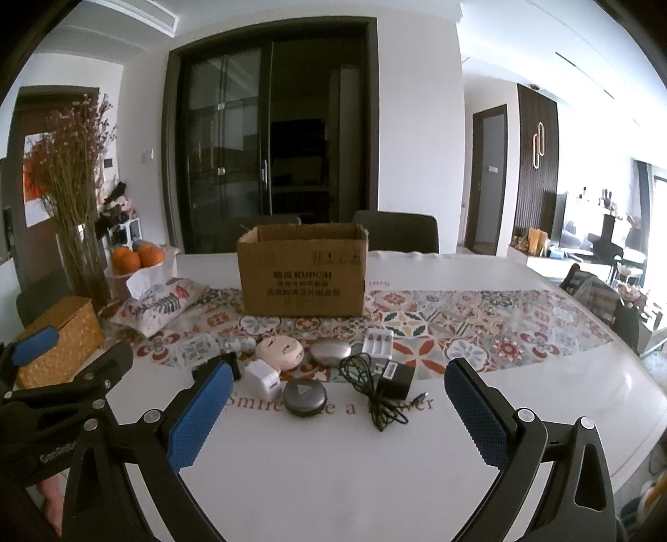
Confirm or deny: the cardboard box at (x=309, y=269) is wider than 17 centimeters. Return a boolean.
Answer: True
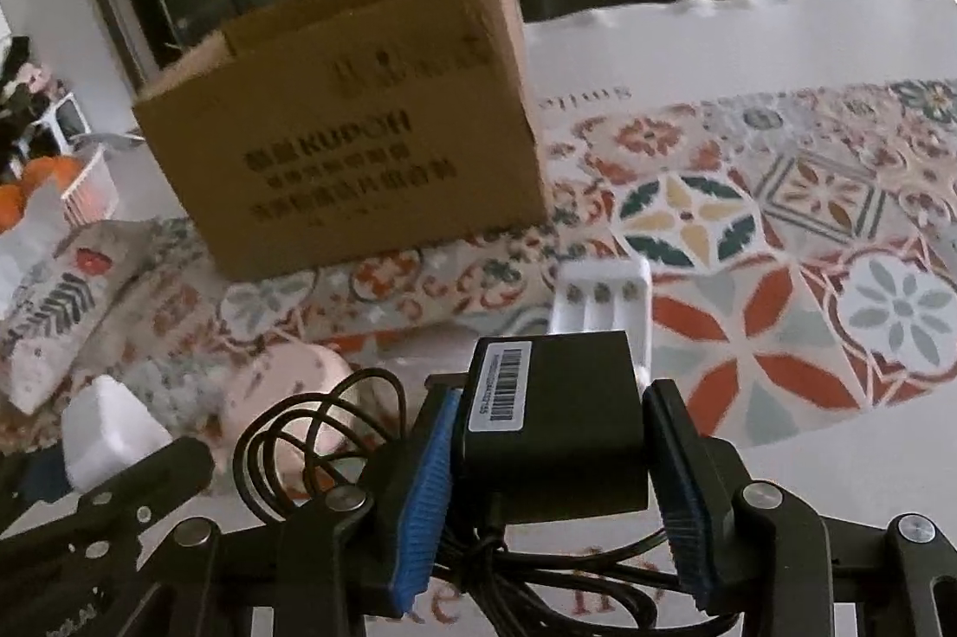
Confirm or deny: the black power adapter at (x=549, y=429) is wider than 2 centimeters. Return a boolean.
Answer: True
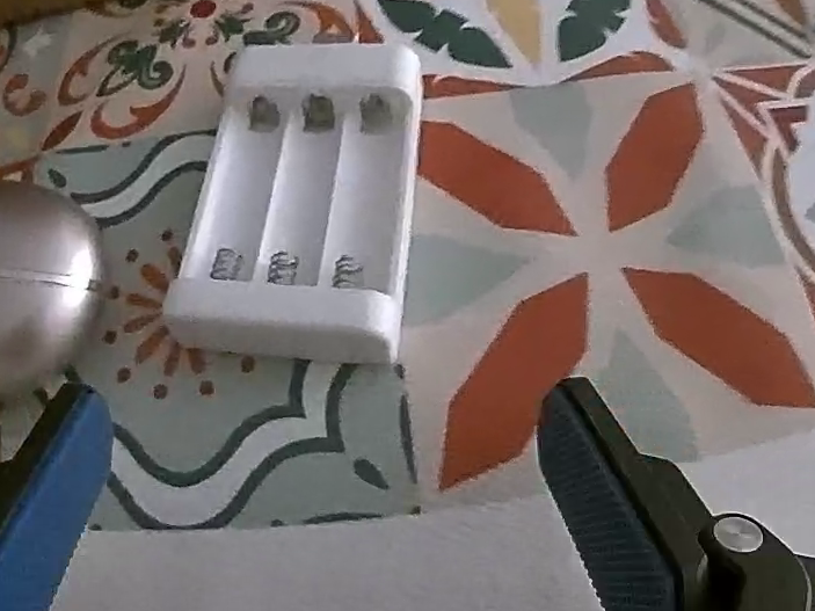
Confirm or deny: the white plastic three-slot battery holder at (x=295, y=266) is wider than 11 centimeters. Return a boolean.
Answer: False
